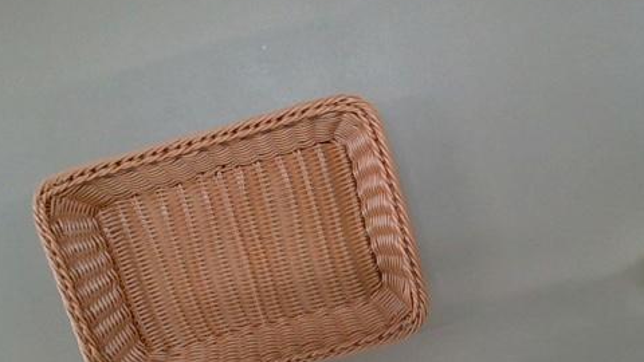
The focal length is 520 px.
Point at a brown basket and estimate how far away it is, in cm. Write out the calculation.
Location: (238, 251)
Endpoints: (64, 302), (402, 207)
Size in the image = √((402 - 64)² + (302 - 207)²) = 351 px
Actual size ≈ 33.9 cm
Depth = focal length × actual size / size in the image = 520 × 33.9 / 351 = 50.2 cm
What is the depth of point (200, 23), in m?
0.522
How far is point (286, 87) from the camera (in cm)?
53.3
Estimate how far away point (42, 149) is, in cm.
53.9
